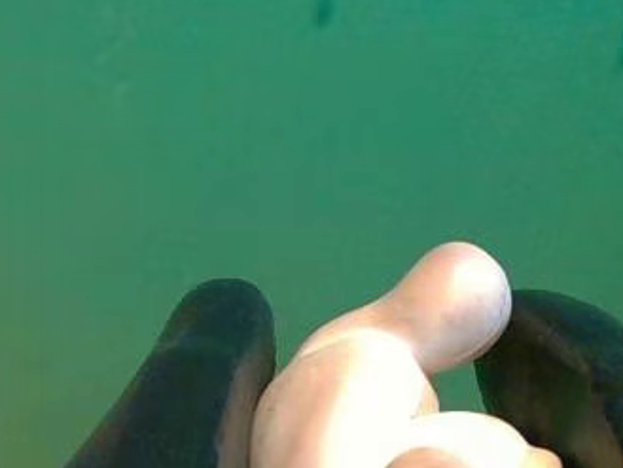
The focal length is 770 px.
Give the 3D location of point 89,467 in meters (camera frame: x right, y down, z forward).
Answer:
(-0.019, 0.021, 0.067)

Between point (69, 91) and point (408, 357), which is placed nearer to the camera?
point (408, 357)

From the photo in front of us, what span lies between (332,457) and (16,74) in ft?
0.61

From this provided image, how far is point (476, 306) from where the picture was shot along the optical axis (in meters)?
0.09

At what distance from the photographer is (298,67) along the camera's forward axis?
240 mm

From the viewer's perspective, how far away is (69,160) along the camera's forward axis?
0.24m

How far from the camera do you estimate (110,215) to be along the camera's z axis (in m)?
0.26

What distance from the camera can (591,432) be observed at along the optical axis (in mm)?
74

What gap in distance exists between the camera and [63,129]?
237 millimetres

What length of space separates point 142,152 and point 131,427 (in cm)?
18.3

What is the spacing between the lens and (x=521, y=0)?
243 millimetres

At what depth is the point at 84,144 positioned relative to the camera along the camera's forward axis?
0.791 ft

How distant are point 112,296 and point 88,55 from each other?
88 mm

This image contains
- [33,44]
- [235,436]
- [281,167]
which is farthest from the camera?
[281,167]

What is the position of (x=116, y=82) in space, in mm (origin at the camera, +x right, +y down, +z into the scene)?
(-58, -45, 232)

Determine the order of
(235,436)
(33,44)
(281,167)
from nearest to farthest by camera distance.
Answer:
1. (235,436)
2. (33,44)
3. (281,167)

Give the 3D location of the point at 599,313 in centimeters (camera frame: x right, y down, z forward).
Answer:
(3.4, 1.0, 9.1)

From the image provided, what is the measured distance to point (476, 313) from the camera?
0.290 ft

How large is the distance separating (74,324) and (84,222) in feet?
0.14

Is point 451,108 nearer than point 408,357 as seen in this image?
No

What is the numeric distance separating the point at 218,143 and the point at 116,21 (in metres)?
0.05
